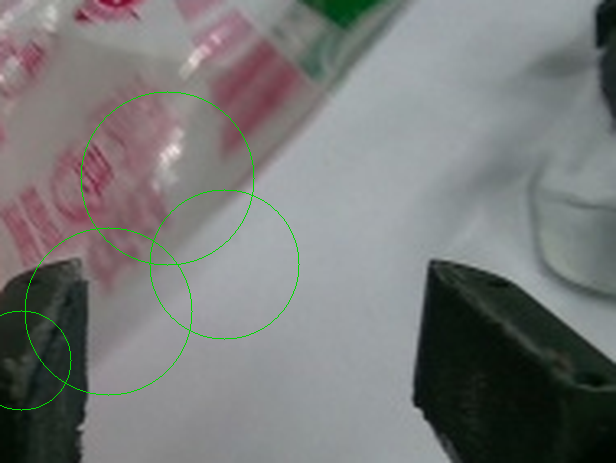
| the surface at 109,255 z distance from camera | 15.3 cm. |
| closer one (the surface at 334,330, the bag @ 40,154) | The bag @ 40,154. |
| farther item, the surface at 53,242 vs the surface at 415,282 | The surface at 415,282. |
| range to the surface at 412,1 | 47.8 cm. |
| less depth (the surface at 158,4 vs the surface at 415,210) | The surface at 158,4. |
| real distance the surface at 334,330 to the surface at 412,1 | 29.5 cm. |
